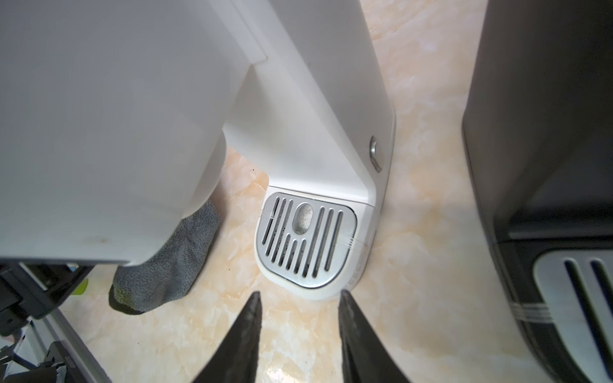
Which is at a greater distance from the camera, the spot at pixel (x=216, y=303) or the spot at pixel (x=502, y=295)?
spot at pixel (x=216, y=303)
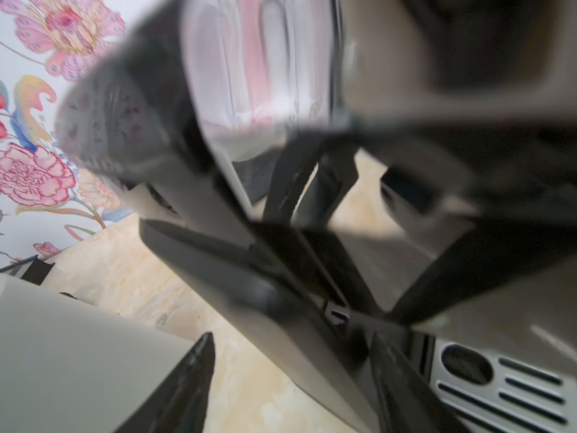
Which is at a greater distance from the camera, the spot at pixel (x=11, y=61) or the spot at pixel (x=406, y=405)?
spot at pixel (x=11, y=61)
